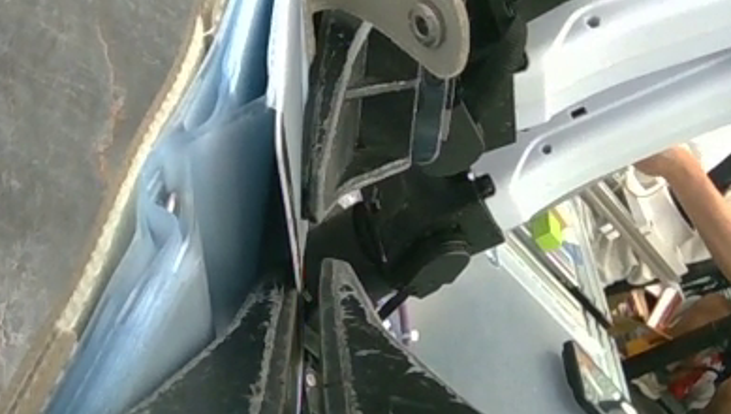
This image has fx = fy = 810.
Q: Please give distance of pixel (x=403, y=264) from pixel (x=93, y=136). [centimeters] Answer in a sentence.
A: The distance is about 19.3 cm.
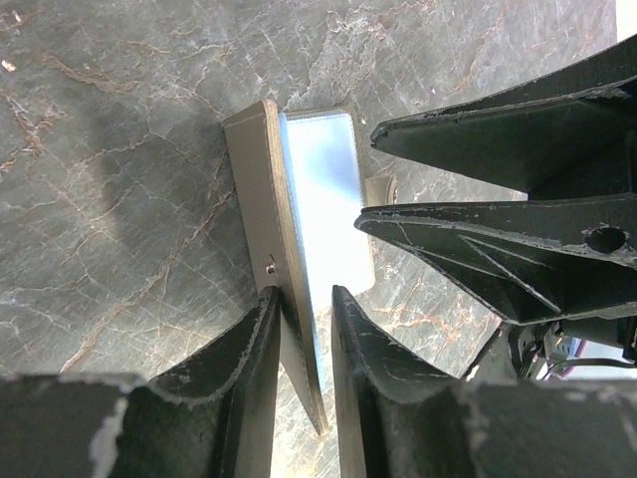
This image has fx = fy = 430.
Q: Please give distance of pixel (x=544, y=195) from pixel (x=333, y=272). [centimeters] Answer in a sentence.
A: The distance is about 10.2 cm.
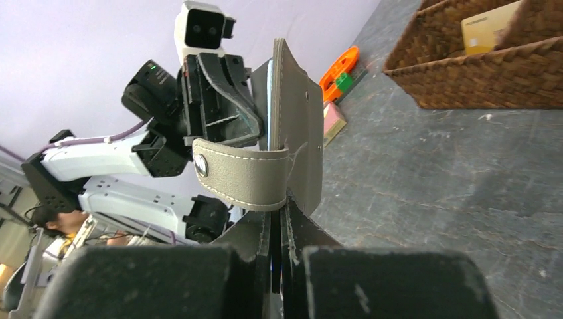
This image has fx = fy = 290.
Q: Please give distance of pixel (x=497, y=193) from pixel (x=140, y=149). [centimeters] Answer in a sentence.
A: The distance is about 41.6 cm.
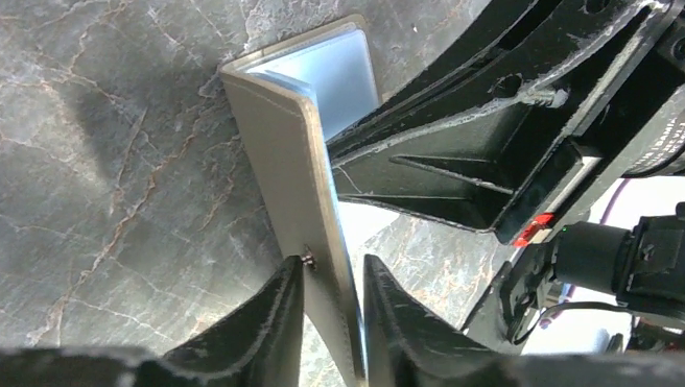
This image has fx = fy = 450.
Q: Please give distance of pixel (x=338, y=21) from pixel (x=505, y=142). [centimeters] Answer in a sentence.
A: The distance is about 9.0 cm.
